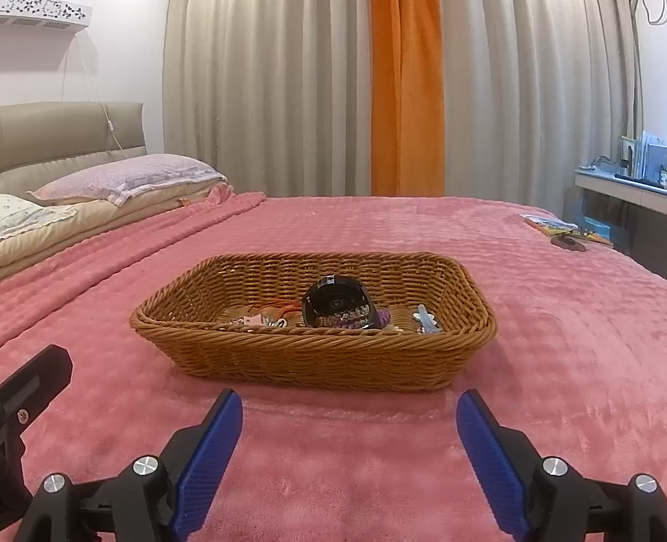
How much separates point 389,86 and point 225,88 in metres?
1.014

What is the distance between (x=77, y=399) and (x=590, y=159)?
2.428 metres

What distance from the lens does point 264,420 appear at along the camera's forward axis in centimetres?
22.5

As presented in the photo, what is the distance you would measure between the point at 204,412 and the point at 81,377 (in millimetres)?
159

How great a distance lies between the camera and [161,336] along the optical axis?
0.773 ft

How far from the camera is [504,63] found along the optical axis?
162.0 centimetres

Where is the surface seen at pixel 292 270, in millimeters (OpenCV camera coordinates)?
(-47, -1, 398)

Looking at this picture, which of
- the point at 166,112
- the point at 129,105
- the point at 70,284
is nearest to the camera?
the point at 70,284

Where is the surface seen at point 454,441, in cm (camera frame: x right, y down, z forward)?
(7.7, 10.8, 19.6)

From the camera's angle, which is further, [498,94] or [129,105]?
[498,94]

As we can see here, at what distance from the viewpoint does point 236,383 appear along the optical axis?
26.6 centimetres

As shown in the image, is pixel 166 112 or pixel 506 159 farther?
pixel 166 112

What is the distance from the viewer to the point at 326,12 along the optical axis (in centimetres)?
169.7

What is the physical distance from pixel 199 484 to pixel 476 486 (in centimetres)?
15.9

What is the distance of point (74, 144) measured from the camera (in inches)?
46.05

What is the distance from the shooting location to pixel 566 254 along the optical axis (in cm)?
60.8

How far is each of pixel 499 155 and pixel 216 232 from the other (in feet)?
5.513

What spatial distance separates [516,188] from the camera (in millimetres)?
1828

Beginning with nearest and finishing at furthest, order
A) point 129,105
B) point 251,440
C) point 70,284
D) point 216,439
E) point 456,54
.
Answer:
point 216,439
point 251,440
point 70,284
point 129,105
point 456,54

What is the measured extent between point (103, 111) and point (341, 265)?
66.07 inches

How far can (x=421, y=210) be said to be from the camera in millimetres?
1046

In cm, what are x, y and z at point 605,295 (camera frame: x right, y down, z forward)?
(40.4, 2.5, 40.5)

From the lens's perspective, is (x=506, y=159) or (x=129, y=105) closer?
(x=129, y=105)
